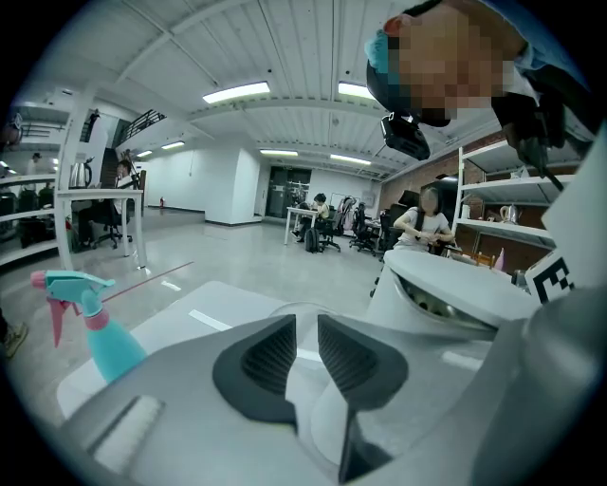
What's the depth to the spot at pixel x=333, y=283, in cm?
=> Roughly 155 centimeters from the viewpoint.
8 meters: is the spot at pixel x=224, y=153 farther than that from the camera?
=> no
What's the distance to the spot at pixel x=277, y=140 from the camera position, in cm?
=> Estimated at 371 centimeters.
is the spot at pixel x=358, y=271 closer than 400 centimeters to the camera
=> yes
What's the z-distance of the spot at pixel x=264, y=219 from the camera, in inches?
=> The depth is 198 inches.
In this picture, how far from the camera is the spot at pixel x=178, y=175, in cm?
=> It's roughly 353 centimeters from the lens.
